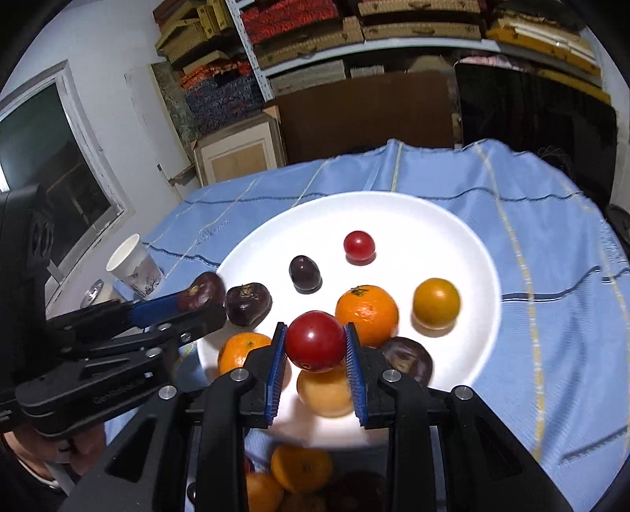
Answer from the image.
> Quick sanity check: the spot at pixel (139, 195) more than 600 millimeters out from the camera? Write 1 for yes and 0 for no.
1
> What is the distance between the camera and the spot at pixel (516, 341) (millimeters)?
The spot at pixel (516, 341) sits about 135 millimeters away.
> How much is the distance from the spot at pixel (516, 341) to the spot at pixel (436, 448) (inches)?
I get 4.1 inches.
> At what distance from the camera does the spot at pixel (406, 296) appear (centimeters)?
Estimated at 19.4 centimeters.
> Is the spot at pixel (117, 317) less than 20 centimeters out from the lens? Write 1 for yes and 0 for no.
1
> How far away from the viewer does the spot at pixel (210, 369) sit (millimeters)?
159 millimeters or so.
